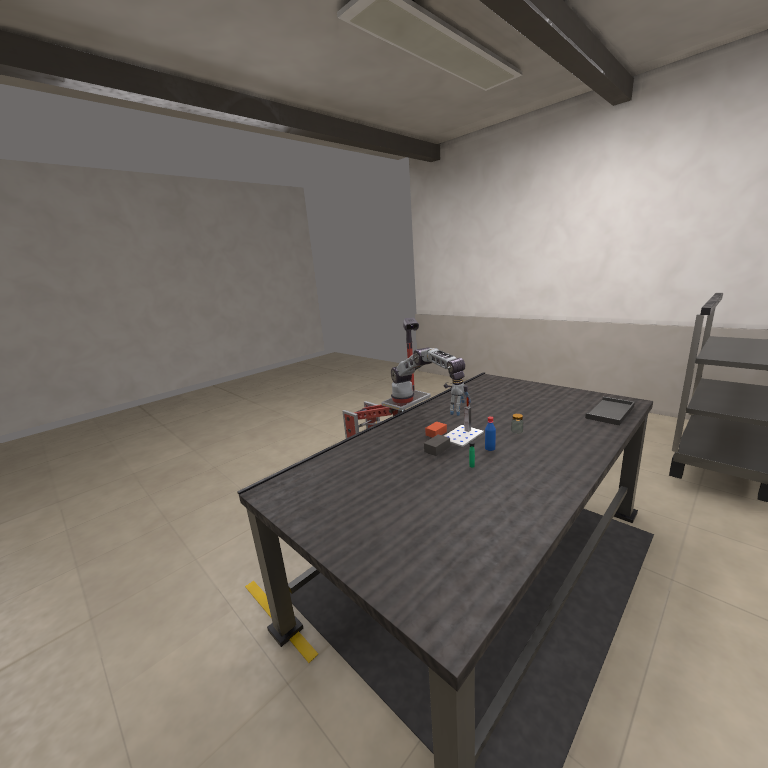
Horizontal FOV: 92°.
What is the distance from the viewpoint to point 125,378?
603.7cm

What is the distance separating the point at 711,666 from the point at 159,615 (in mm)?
2842

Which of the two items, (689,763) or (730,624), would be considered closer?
(689,763)

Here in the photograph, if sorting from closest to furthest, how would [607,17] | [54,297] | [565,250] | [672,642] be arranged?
[672,642], [607,17], [565,250], [54,297]

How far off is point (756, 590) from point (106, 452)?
19.002 ft

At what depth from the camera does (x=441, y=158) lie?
5.167 metres

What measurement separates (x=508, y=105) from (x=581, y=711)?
16.675ft

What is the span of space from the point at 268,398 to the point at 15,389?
3.403 metres

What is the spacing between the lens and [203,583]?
235.2cm

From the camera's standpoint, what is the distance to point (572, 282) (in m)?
4.426

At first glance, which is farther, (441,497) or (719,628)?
(719,628)

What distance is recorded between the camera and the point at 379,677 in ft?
5.665

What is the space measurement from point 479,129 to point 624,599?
5180 mm

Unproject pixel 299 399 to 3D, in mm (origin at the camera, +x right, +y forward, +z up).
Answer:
(-1281, 5576, -235)

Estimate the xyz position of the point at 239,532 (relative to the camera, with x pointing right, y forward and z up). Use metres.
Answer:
(-1.097, 2.792, -1.128)

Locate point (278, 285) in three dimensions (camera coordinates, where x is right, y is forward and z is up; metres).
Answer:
(-2.204, 7.683, 2.058)

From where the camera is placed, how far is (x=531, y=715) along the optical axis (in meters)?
1.539

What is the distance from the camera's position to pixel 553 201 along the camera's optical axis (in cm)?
433.1

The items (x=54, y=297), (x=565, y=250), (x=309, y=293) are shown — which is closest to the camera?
(x=565, y=250)

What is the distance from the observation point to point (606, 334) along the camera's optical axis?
428.7 cm

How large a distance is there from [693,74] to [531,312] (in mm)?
2543

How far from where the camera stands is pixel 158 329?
6.258 m

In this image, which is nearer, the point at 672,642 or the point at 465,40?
the point at 672,642
